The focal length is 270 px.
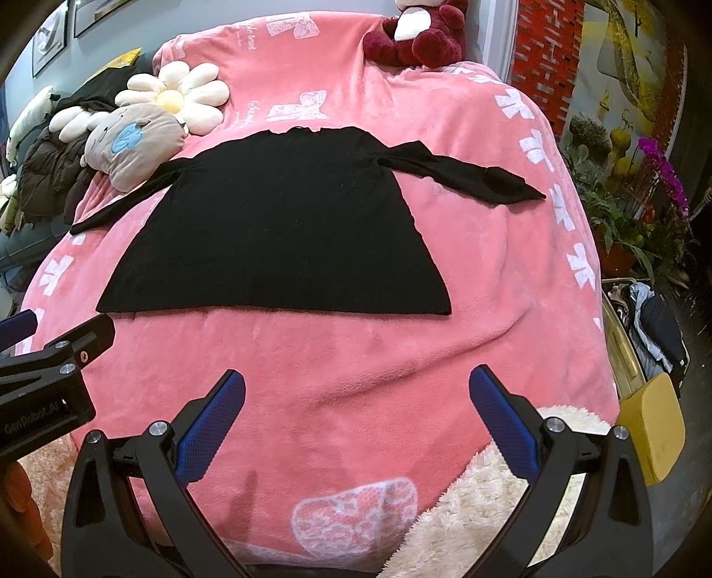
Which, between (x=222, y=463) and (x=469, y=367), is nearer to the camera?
(x=222, y=463)

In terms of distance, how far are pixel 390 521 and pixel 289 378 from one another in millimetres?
151

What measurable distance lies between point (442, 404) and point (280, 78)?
120.6cm

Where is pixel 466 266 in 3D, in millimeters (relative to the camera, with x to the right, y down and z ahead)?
(138, -27, 322)

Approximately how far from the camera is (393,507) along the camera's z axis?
0.17 m

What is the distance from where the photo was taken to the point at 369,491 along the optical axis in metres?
0.17

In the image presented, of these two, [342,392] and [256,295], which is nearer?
[342,392]

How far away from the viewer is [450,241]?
352 millimetres

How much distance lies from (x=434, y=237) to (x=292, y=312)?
0.21 meters

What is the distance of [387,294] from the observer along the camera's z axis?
26.4 centimetres

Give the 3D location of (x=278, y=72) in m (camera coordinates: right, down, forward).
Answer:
(-0.314, -0.892, 0.831)

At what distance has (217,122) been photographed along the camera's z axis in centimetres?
80.9

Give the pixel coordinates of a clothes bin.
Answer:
[649, 324]

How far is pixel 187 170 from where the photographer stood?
42.1 cm

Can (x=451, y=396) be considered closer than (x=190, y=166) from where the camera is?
Yes

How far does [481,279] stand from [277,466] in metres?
0.29

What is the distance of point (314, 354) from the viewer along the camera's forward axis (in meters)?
0.23

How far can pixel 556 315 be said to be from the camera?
0.36 m
